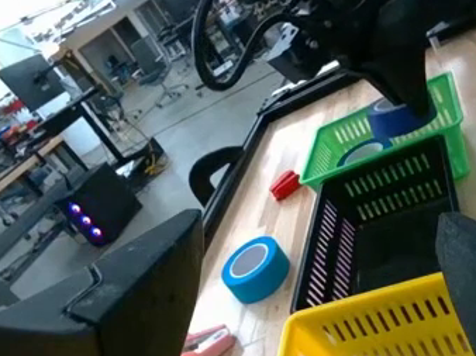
Query: Would pulling the yellow basket at (375, 353) to the right bring it closer to the centre of the photo?
a. no
b. yes
Result: a. no
Query: Which side border of the image, left or right, has less space between it and the green basket at (341, 134)?
a. right
b. left
Result: a. right
